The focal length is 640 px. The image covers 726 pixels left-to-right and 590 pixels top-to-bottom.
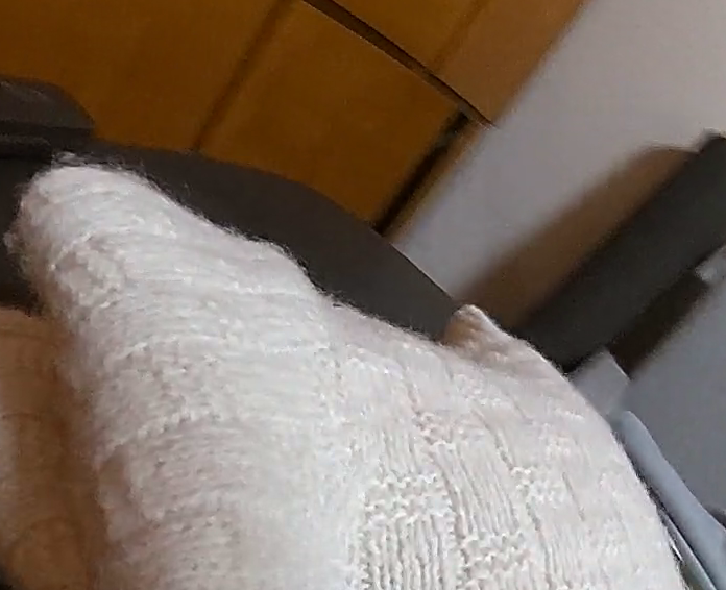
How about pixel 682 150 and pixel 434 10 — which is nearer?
pixel 434 10

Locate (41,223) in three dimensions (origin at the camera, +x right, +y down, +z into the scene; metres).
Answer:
(-0.075, -0.020, 0.141)

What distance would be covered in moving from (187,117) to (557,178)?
35.83 inches

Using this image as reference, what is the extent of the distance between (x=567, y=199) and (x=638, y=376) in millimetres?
478

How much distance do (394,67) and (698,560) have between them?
0.852m

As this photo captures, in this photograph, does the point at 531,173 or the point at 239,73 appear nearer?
the point at 239,73

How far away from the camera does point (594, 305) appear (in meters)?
1.162

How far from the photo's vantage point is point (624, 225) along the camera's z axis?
1.211 meters

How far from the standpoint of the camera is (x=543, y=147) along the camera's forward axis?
1.417m

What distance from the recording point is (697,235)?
3.683ft

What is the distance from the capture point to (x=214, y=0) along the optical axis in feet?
2.242

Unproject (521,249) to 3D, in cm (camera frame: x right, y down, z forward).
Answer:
(35.8, -11.3, 143.2)

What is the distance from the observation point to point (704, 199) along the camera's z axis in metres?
1.138

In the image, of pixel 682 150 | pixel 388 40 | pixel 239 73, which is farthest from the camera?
pixel 682 150

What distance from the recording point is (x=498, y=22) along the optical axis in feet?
3.728

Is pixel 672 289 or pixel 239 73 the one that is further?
pixel 672 289

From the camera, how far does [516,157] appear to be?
4.750 ft

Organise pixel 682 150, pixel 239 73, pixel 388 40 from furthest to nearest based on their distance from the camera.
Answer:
pixel 682 150, pixel 388 40, pixel 239 73

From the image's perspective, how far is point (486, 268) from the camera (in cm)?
146.7

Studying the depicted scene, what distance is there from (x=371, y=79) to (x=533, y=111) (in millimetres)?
590

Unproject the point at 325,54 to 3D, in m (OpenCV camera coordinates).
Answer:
(-0.035, -0.345, 0.878)

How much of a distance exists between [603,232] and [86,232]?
1353 millimetres

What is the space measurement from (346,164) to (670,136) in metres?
0.747
